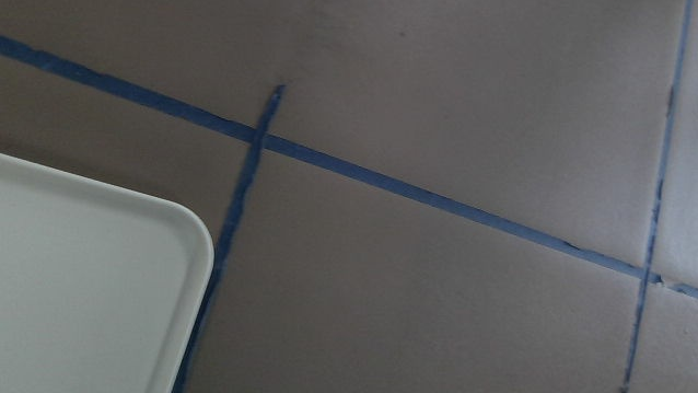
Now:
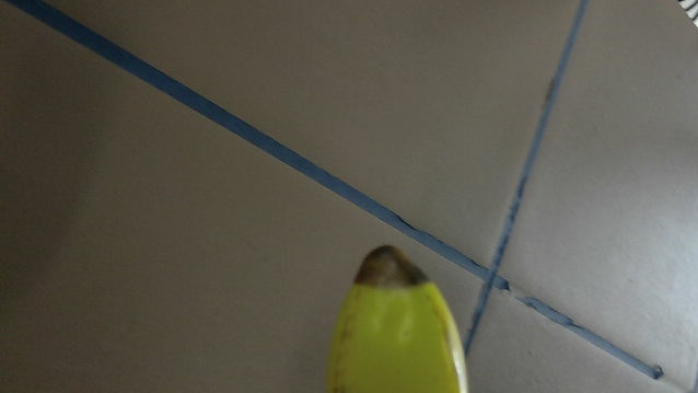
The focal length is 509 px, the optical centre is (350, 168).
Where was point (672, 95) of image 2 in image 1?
[621, 21]
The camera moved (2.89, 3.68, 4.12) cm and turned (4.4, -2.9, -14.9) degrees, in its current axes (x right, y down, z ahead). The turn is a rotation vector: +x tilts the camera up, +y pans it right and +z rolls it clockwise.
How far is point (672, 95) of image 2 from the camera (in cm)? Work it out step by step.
In image 1: (621, 21)
Lens distortion: small
With the camera's turn undone = (621, 21) rotated by (-4.4, 2.9, 14.9) degrees = (675, 137)
Disparity in y = 137 − 95 = 42 px
Pixels from centre = 137 − 168 = -31 px
Depth = (focal length × move down − pixels from centre × move ahead) ÷ disparity = (509 × 3.68 − (-31) × 4.12) ÷ 42 = (1873.12 − (-127.72)) ÷ 42 = 2000.84 ÷ 42 = 47.6 cm
